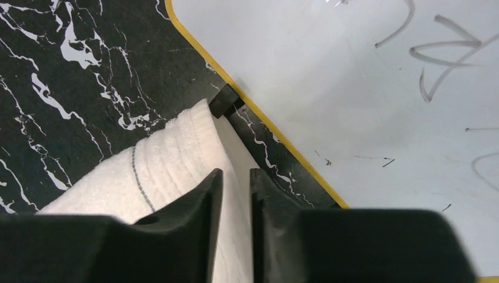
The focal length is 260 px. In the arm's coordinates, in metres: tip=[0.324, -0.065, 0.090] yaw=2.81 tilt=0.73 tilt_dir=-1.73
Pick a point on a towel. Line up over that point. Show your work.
Towel: at (158, 169)
Spot straight below the gripper: (252, 149)
Error right in the picture ≈ -0.067 m
Error up in the picture ≈ -0.009 m
Picture right, in the arm's axes = (cos(yaw), sin(yaw)) = (cos(2.81), sin(2.81)) = (-0.946, 0.326)
Picture up, in the arm's axes = (-sin(yaw), cos(yaw)) = (-0.326, -0.946)
Move = error right × picture right + error up × picture up = -0.067 × (-0.946, 0.326) + (-0.009) × (-0.326, -0.946) = (0.066, -0.013) m
Goal = tip + move = (0.324, -0.065) + (0.066, -0.013) = (0.390, -0.078) m
Length of the move = √(0.066² + (-0.013)²) = 0.067 m
Lined up to begin with (within 0.02 m)? 0.067 ≥ 0.02, so no
